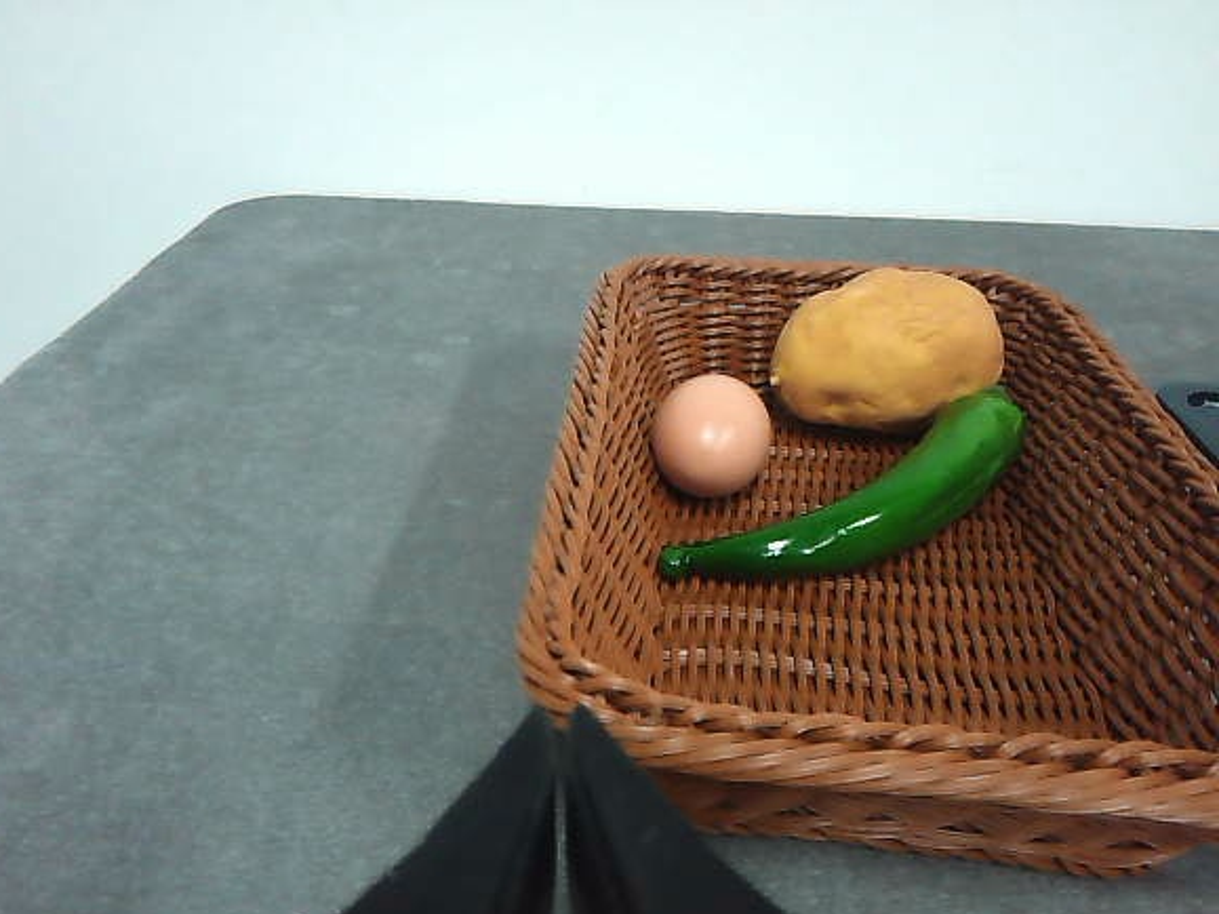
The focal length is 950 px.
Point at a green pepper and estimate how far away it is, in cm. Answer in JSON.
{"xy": [864, 510], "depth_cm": 31.2}
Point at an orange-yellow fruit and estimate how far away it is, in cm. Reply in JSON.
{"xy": [887, 350], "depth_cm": 36.4}
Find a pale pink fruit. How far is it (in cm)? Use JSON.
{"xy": [712, 434], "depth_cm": 33.6}
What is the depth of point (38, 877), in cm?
23.5
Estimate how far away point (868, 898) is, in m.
0.235
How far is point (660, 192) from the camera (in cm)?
70.3
